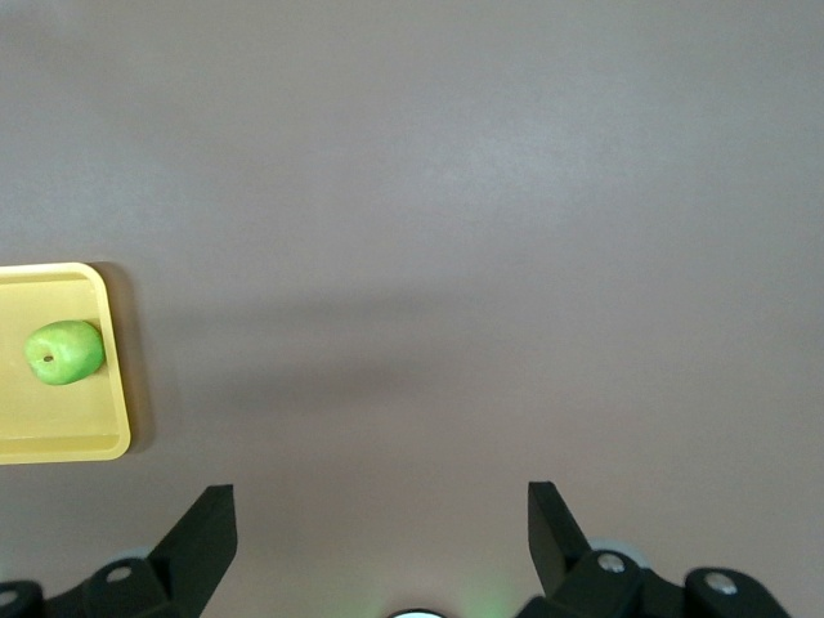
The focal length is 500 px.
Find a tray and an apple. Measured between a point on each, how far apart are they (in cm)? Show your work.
Tray: pixel (63, 437), depth ≈ 68.5 cm
Apple: pixel (63, 350), depth ≈ 59.2 cm
Offset in the image plane ≈ 14.4 cm
Depth offset = 68.5 - 59.2 = 9.3 cm
Straight-line distance = sqrt(offset in the image plane^2 + depth offset^2) = sqrt(14.4^2 + 9.3^2) = 17.1 cm
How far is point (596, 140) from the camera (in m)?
0.59
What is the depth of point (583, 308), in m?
0.62
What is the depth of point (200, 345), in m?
0.66
